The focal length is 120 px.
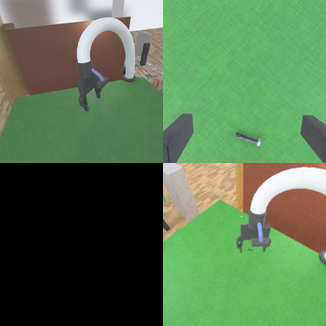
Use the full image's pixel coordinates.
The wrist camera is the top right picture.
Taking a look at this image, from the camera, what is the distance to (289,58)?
188 millimetres

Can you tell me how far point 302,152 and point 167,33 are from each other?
0.263 m

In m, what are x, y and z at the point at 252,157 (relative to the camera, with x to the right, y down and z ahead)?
(0.011, 0.111, 0.180)

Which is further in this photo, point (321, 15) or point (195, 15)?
point (321, 15)

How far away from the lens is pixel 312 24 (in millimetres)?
193

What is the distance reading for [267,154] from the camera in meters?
0.183

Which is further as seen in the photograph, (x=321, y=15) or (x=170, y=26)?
(x=321, y=15)

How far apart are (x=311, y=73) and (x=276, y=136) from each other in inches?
4.28

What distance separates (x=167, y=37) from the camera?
6.66 inches

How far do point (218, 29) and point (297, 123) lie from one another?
181mm

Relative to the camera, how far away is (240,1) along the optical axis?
181mm

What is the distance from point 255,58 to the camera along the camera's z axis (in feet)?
0.599

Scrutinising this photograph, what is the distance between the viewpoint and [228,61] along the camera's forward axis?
17.8cm

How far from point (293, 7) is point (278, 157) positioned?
226 mm

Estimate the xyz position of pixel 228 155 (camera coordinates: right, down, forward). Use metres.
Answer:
(-0.024, 0.107, 0.177)

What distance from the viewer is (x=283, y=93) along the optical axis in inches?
7.34

